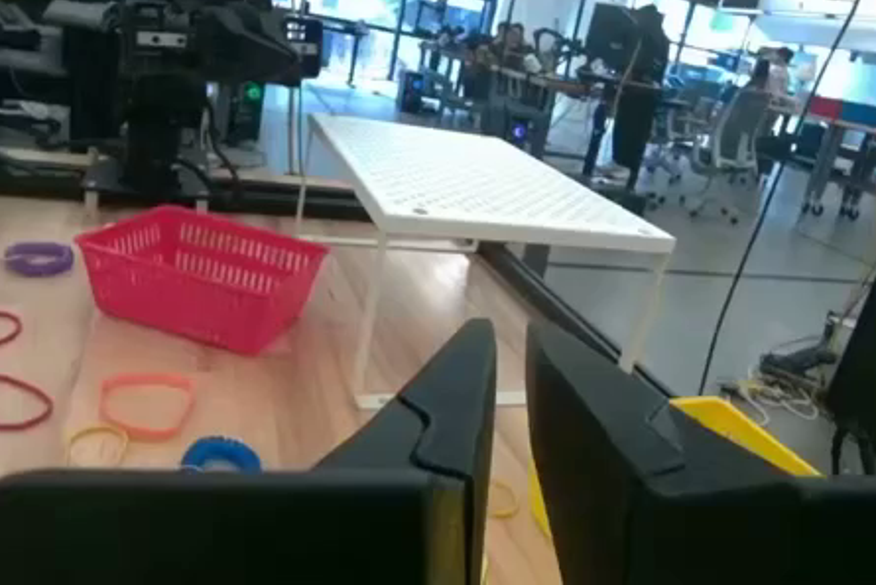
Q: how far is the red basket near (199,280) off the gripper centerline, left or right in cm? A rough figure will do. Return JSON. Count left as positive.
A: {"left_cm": 19}
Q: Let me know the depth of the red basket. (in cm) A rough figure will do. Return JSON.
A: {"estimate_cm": 44}
